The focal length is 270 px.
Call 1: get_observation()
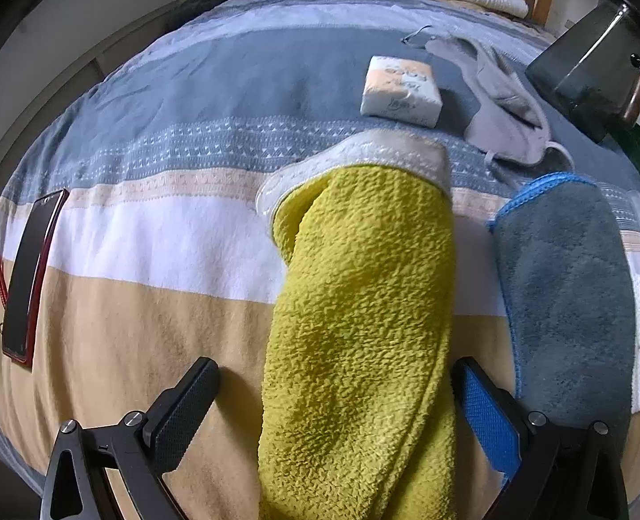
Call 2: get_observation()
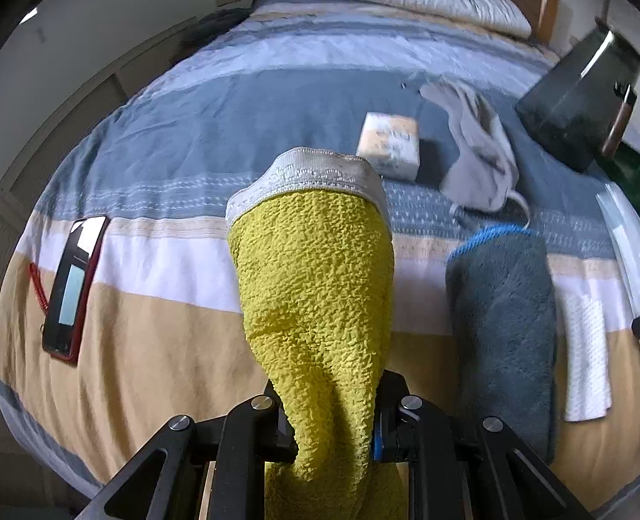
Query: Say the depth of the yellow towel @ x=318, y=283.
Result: 8.4 cm
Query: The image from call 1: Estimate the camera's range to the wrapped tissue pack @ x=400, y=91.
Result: 13.3 cm
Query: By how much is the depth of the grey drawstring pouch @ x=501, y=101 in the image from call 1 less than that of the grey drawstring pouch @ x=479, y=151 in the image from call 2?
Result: 5.2 cm
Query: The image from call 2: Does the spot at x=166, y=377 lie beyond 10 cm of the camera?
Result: yep
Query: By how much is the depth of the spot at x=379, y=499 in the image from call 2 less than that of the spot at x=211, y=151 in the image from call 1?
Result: 7.9 cm
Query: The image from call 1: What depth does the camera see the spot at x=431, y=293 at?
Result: 7.6 cm
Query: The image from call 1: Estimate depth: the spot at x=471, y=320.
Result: 10.3 cm
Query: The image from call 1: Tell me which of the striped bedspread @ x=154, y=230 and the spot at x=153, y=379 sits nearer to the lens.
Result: the spot at x=153, y=379
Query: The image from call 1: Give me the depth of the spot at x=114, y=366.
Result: 9.4 cm
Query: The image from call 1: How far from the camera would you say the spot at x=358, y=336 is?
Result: 7.5 cm
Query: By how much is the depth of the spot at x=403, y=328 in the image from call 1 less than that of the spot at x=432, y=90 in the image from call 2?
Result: 21.5 cm
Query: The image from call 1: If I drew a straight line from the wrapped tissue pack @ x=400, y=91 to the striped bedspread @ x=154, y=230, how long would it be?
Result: 15.5 cm
